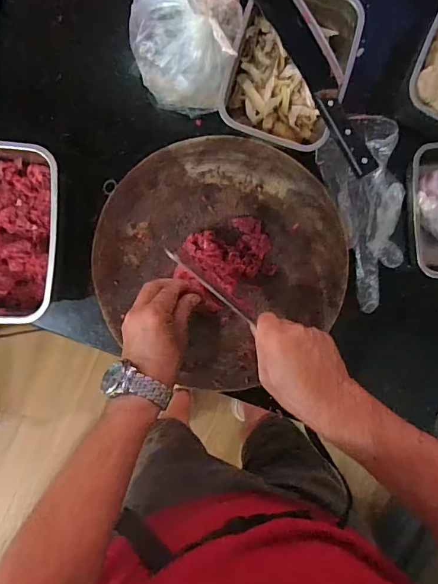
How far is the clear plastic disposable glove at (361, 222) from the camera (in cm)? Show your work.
Opposite edges: (352, 115), (371, 314)
True size ≈ 28.4 cm
Apparent size = √((371 - 352)² + (314 - 115)²) = 200 px
Focal length ≈ 430 px
Depth = focal length × true size / apparent size = 430 × 28.4 / 200 = 61.1 cm
